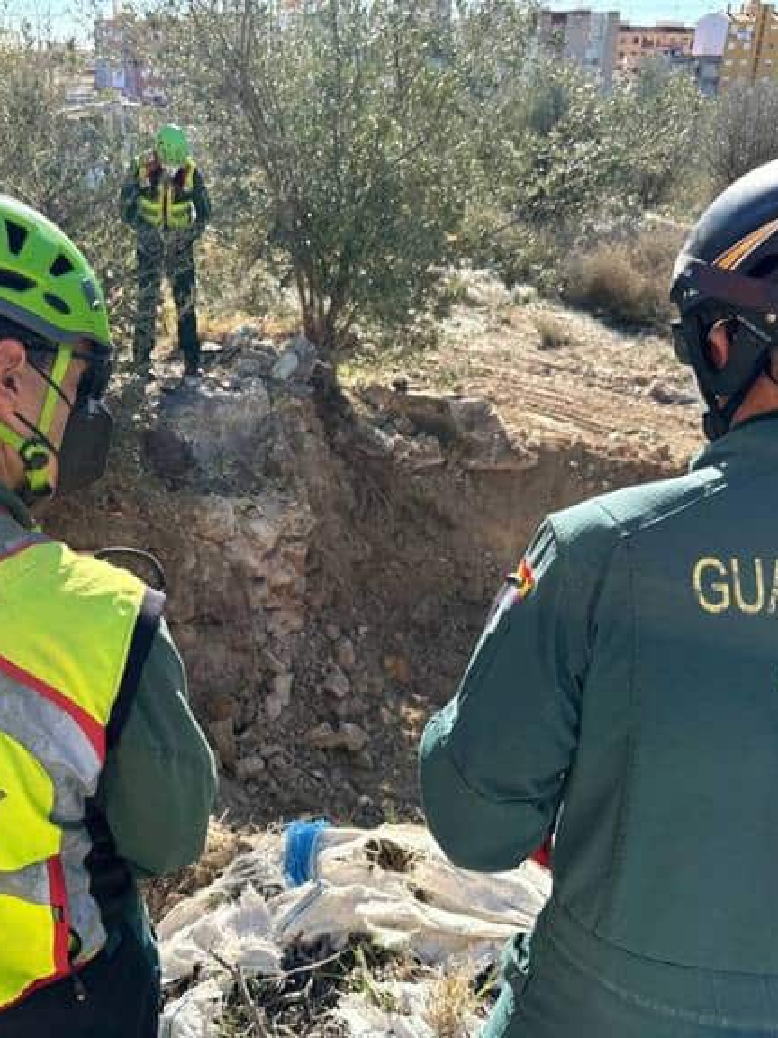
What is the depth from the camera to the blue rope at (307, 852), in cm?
338.7
